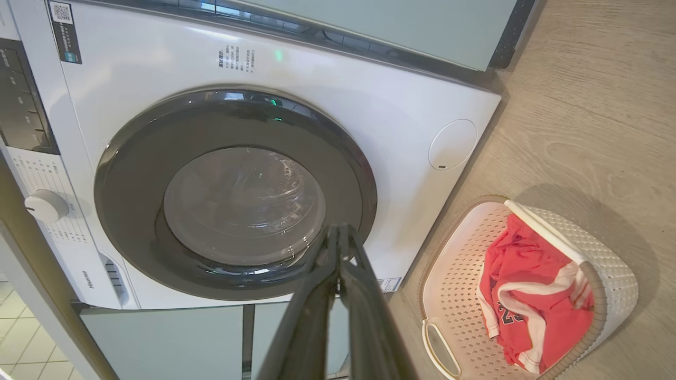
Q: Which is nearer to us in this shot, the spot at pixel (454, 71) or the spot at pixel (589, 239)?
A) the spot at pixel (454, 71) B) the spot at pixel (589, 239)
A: B
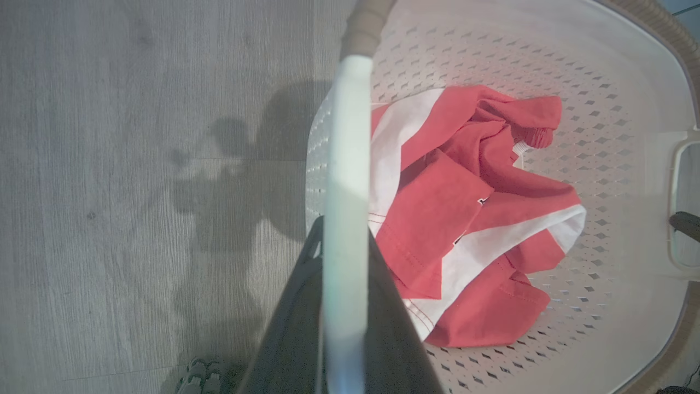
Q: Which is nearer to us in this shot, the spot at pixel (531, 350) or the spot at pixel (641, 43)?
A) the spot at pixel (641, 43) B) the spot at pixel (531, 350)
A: A
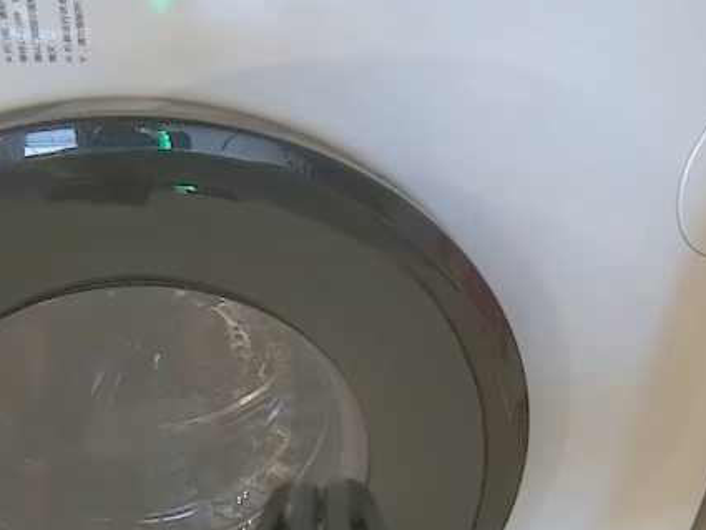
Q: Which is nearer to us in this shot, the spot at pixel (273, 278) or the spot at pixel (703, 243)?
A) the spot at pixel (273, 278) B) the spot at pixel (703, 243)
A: A
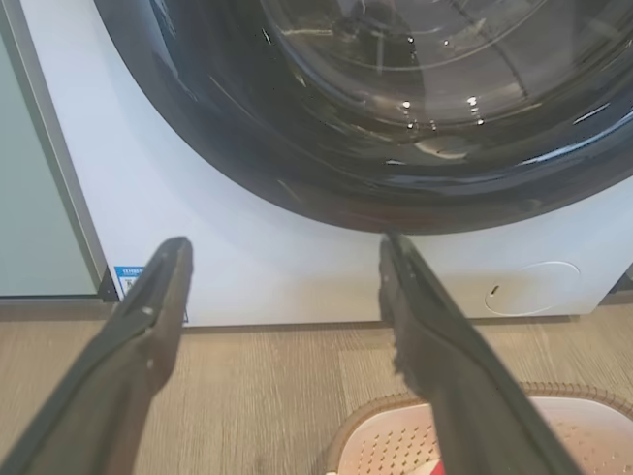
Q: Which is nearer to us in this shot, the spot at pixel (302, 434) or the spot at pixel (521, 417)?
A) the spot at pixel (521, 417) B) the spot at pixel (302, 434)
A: A
